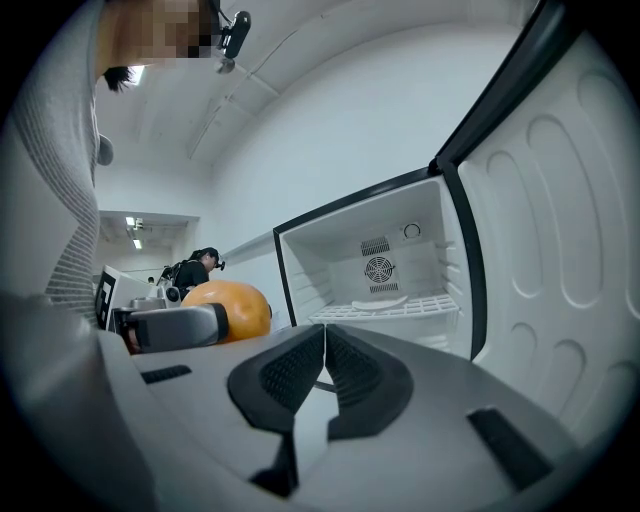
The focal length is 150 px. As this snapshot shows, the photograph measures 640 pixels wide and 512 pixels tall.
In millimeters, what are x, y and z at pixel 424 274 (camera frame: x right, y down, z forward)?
(300, 66, 395)

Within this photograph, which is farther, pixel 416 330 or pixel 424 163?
pixel 424 163

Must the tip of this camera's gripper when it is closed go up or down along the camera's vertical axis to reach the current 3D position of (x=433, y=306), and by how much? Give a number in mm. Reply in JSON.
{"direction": "down", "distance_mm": 63}

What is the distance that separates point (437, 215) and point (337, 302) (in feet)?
1.311

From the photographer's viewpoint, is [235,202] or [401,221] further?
[235,202]

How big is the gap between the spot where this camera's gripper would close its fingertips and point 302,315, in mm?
309

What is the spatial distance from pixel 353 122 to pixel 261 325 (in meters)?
1.357

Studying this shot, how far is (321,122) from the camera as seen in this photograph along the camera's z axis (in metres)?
1.071

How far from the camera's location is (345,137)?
3.198 ft

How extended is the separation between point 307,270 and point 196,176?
2992 mm

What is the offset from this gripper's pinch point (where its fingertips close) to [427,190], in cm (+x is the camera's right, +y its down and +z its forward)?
(19.8, -16.5, 12.6)

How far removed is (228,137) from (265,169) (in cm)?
135.3

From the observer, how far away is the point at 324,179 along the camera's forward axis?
1.079m

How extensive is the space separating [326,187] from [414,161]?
24.49 inches

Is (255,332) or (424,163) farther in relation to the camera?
(424,163)

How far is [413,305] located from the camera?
0.308m

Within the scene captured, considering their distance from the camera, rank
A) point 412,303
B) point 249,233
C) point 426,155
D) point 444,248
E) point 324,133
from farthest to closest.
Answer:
point 249,233 → point 324,133 → point 426,155 → point 412,303 → point 444,248

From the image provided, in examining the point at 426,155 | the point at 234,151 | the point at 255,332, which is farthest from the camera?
the point at 234,151

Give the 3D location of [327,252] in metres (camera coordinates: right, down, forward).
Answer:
(0.018, 0.002, 0.540)

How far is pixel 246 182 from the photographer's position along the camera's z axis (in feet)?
5.312

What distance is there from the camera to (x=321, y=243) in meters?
0.499

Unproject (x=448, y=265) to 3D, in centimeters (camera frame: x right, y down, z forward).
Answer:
(26.6, 2.9, 26.5)

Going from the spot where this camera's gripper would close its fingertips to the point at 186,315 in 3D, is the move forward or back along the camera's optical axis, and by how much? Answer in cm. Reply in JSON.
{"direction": "back", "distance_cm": 3.7}

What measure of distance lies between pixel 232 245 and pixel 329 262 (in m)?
1.736

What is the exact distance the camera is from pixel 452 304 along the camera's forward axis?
0.244 meters

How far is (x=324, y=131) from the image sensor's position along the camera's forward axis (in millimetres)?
1061

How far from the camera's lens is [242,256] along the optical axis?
182.0cm
